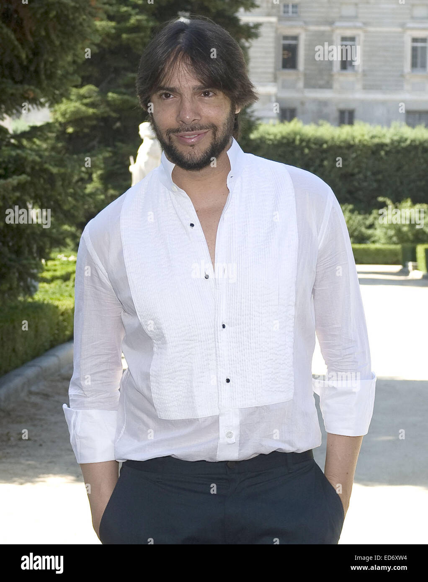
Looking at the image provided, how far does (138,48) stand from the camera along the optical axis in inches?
864

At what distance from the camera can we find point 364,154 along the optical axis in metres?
32.6

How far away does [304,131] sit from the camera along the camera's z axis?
32.5m

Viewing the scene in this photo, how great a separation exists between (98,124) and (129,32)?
2.98 meters

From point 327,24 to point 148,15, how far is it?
22295 millimetres

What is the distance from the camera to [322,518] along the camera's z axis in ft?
6.18

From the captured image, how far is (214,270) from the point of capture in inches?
76.6

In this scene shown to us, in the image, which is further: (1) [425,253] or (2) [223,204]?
(1) [425,253]

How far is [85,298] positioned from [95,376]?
0.65 ft

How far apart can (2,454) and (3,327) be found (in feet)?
7.56

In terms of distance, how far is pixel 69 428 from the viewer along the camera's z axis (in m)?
2.18

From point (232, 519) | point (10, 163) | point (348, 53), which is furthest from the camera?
point (348, 53)

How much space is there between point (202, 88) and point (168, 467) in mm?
899

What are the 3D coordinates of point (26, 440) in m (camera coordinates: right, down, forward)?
(-1.38, 1.10, 6.20)

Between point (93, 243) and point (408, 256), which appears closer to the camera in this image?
point (93, 243)

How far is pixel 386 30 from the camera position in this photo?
42406 millimetres

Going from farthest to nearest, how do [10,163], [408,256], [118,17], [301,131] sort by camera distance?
[301,131]
[408,256]
[118,17]
[10,163]

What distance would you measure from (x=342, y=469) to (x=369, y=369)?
0.81 feet

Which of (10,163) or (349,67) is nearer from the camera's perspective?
(10,163)

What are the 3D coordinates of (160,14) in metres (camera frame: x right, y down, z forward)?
(-1.44, -7.39, 22.52)

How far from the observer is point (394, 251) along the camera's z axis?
2980cm

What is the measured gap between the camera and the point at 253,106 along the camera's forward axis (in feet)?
115
